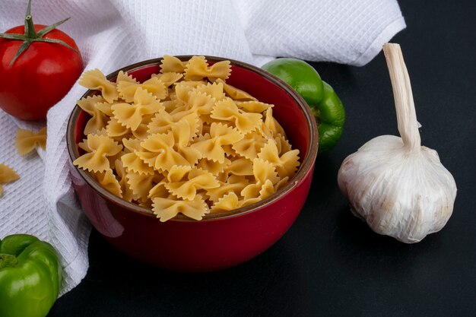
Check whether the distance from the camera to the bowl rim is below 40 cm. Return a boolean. False
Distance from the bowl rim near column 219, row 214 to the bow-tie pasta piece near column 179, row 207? Approx. 2.1 cm.
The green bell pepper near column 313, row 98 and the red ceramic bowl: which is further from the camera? The green bell pepper.
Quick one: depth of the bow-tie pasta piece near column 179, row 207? Approx. 56.0 cm.
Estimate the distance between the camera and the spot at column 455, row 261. Approx. 64.5 cm.
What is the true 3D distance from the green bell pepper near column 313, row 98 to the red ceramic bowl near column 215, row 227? Approx. 15.7 cm.
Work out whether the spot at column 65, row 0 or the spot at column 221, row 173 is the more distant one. The spot at column 65, row 0.
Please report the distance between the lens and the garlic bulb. Approx. 63.6 cm.
